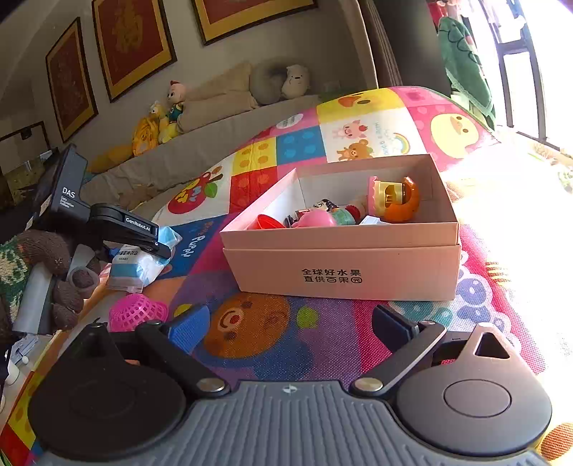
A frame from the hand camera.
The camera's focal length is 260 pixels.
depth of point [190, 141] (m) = 1.321
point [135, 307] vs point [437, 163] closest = point [135, 307]
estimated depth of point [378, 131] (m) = 0.492
